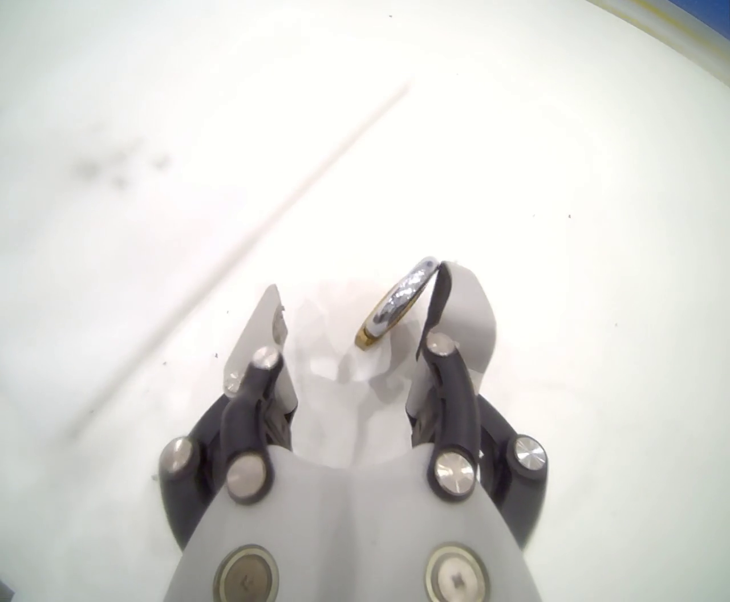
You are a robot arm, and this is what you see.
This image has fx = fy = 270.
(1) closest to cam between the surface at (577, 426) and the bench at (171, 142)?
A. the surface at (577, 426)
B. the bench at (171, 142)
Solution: A. the surface at (577, 426)
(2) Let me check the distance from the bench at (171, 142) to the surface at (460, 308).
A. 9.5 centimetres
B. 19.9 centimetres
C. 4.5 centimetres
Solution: B. 19.9 centimetres
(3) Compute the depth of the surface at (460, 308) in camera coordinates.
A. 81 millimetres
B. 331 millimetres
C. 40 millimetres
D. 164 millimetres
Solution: A. 81 millimetres
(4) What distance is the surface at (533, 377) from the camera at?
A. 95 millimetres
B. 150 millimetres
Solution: B. 150 millimetres
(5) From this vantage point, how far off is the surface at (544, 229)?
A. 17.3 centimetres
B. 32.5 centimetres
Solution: A. 17.3 centimetres
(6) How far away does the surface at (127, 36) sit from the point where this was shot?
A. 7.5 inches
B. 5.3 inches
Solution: A. 7.5 inches
